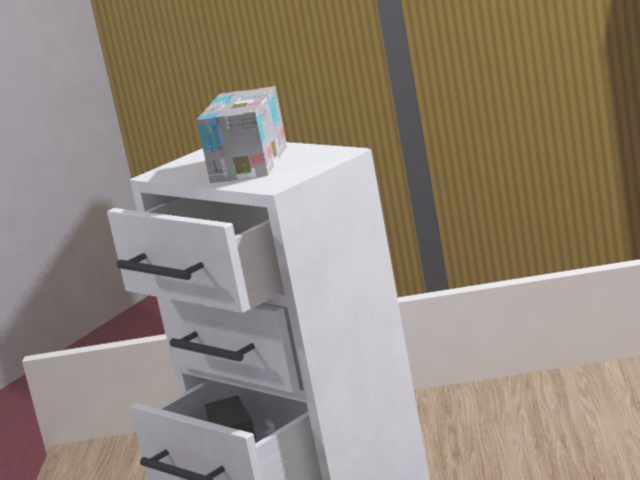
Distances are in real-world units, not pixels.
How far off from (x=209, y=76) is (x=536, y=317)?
295.7 cm

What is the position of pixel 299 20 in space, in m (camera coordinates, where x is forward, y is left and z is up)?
(4.860, 0.065, 0.693)

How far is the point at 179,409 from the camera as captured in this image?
1.953m

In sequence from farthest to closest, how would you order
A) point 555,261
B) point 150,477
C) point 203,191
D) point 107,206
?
1. point 107,206
2. point 555,261
3. point 150,477
4. point 203,191

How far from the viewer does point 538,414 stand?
7.314ft

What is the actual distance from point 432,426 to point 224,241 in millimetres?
663

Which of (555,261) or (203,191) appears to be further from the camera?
(555,261)

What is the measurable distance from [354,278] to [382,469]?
9.86 inches

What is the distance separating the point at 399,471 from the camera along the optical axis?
1.926 metres

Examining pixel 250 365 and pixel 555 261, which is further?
pixel 555 261

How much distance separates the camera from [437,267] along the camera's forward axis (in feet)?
10.490

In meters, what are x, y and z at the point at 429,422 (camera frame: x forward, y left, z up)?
(2.269, -0.161, -0.269)

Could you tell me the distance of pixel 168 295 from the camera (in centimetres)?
182.6

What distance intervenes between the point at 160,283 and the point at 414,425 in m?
0.375

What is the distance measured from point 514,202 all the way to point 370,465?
2.875 metres

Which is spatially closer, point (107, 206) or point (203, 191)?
point (203, 191)

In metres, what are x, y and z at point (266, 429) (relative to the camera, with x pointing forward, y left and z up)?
(2.015, 0.070, -0.248)

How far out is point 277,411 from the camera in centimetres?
198.7

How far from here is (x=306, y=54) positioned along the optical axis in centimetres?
489.4

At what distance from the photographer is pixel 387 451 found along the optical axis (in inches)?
75.03

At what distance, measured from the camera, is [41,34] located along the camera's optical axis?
509.9 cm

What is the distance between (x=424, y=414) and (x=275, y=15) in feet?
9.177

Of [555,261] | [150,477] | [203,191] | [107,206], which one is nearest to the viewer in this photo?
[203,191]
